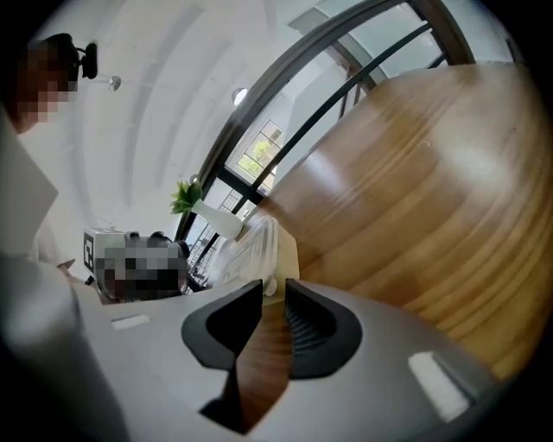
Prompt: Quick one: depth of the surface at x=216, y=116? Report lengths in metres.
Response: The camera is 4.150 metres from the surface at x=216, y=116.

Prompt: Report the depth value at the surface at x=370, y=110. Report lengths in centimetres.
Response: Maybe 21.8 centimetres.

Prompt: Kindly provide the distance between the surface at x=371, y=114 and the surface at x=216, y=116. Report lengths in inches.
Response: ~231.9 inches

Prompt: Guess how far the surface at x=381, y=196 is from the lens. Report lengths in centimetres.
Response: Somewhere near 12.1 centimetres.

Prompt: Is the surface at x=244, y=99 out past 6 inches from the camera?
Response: Yes

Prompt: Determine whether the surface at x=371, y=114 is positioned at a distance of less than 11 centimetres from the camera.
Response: No

